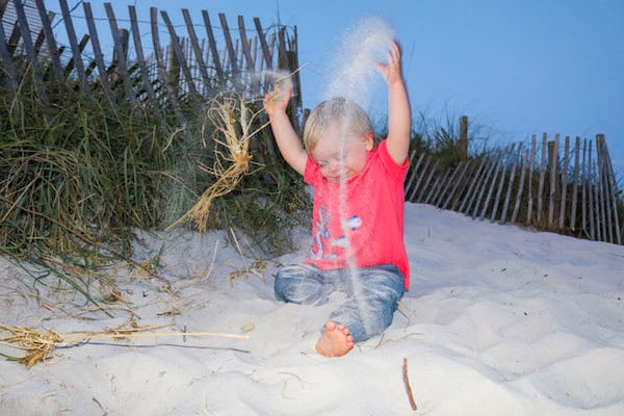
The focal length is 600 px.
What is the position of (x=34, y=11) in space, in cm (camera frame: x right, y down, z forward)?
(-193, -137, 417)

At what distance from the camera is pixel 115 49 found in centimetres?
391

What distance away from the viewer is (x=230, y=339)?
218cm

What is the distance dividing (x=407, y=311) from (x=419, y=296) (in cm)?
23

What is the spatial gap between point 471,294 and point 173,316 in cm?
128

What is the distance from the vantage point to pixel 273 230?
140 inches

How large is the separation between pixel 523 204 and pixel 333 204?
440 centimetres

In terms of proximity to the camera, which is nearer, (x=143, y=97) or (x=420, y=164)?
(x=143, y=97)

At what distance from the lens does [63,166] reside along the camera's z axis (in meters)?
2.99

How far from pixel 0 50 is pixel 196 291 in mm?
2044

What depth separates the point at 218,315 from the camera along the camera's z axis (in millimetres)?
2457

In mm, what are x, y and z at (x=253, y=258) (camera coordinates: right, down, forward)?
(-332, 285, 3383)

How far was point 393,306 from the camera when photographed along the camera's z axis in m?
2.36

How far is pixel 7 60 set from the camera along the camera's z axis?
3541mm

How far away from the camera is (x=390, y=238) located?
8.50ft

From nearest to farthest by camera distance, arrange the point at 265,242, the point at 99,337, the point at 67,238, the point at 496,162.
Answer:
the point at 99,337 < the point at 67,238 < the point at 265,242 < the point at 496,162

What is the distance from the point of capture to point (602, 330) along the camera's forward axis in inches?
90.6

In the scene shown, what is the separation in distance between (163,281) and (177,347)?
840 mm

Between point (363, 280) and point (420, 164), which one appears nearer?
point (363, 280)

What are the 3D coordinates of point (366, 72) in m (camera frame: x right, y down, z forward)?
(0.21, -0.53, 2.32)

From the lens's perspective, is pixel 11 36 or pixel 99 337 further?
pixel 11 36

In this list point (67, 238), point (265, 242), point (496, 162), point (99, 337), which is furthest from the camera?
point (496, 162)

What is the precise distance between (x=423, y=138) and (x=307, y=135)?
5.54 meters
